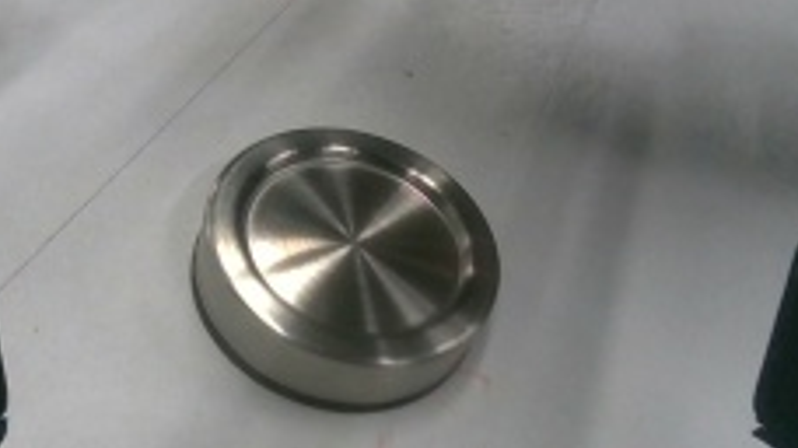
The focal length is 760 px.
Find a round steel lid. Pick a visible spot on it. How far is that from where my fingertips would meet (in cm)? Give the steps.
Where the fingertips would meet: at (366, 300), depth ≈ 10.8 cm
Round steel lid: at (344, 253), depth ≈ 17.7 cm
Ahead = object depth - fingertip depth = 17.7 - 10.8 = 6.9 cm
Right of the fingertips ≈ -0.2 cm
Down from the fingertips ≈ -1.4 cm
Total distance = sqrt(ahead^2 + right^2 + down^2) = sqrt(6.9^2 + (-0.2)^2 + (-1.4)^2) = 7.0 cm
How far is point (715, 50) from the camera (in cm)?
31.2
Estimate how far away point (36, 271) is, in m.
0.175
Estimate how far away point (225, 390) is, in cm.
17.0
